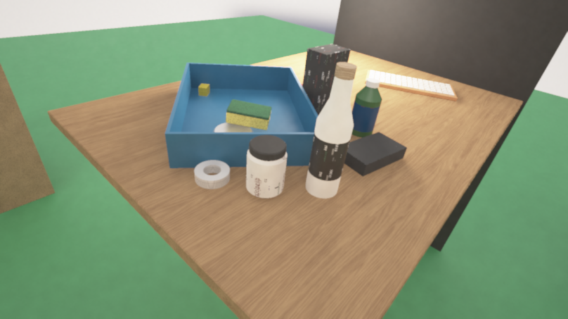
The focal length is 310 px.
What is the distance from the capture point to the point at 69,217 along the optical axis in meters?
1.49

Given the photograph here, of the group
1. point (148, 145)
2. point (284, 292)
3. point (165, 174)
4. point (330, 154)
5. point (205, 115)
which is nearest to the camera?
point (284, 292)

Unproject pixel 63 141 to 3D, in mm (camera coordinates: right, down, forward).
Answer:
(-1436, -117, 2005)

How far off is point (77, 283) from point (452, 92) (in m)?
1.56

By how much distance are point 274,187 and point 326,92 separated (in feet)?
1.21

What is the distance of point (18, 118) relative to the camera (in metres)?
1.35

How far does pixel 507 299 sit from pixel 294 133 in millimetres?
1379

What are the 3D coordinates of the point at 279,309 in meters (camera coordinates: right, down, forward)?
(-0.006, 0.183, 0.374)

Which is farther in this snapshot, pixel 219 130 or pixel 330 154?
pixel 219 130

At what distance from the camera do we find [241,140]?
57.4 cm

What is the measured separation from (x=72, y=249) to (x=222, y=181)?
1.19 m

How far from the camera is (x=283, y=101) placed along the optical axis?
2.893 feet

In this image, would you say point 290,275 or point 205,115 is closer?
point 290,275

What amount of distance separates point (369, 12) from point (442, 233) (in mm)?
1077

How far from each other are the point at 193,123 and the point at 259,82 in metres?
0.28

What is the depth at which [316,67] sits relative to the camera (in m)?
0.75

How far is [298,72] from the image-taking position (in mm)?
1115

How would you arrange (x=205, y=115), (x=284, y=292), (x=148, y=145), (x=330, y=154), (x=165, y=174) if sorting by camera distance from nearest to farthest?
(x=284, y=292) → (x=330, y=154) → (x=165, y=174) → (x=148, y=145) → (x=205, y=115)

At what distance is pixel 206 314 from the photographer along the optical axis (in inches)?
45.82

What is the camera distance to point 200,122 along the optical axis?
2.411 ft

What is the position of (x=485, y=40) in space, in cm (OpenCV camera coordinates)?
(71.5, -42.1, 109.2)

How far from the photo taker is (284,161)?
1.669ft
